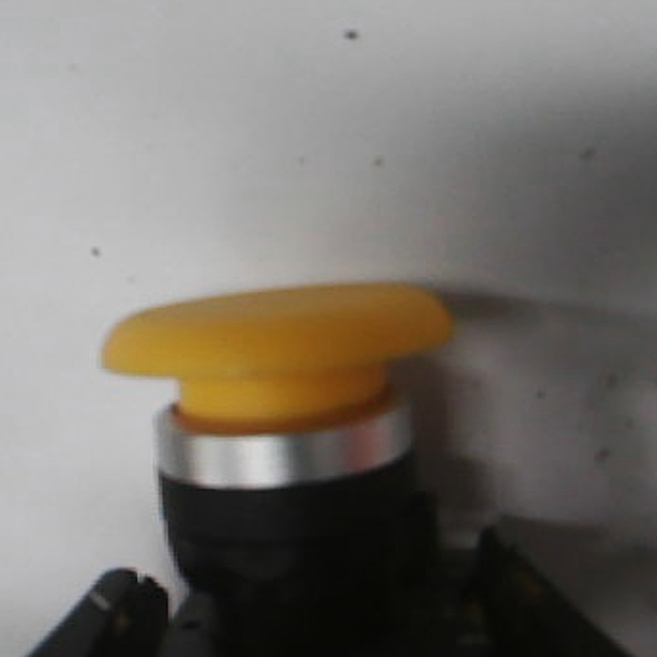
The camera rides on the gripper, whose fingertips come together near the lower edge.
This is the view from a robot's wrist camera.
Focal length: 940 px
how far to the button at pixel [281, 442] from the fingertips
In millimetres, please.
35 mm.
